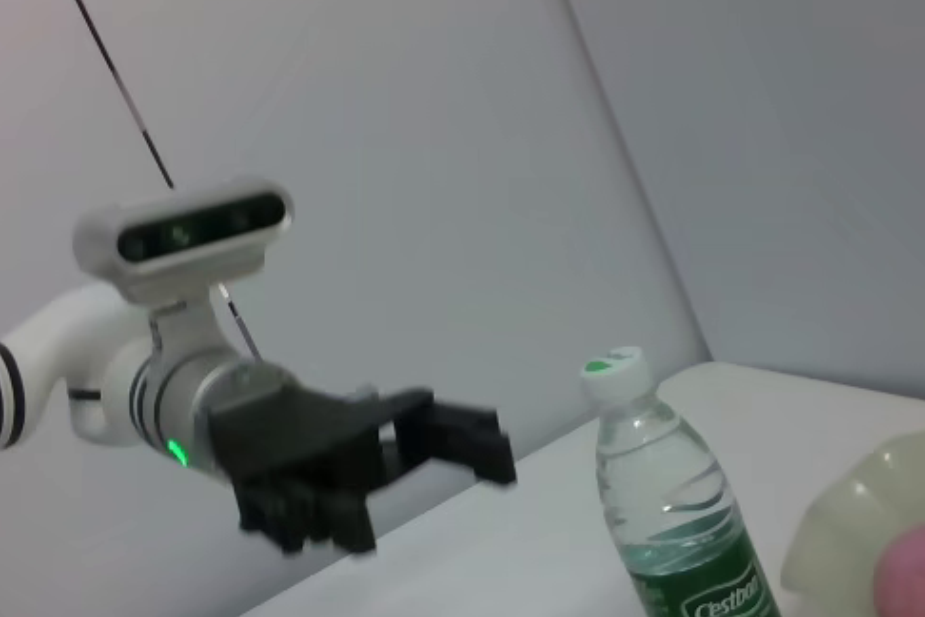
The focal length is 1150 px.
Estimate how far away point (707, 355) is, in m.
1.015
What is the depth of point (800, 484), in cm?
72.1
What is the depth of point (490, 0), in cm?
91.5
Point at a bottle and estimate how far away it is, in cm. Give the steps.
Pixel: (672, 515)
Edges: (621, 557), (737, 509)
Span in pixels = sqrt((737 - 621)^2 + (557 - 509)^2) = 126 px
Actual span ≈ 5.7 cm
Depth = focal length * actual span / span in pixels = 1150 * 5.7 / 126 = 52.0 cm
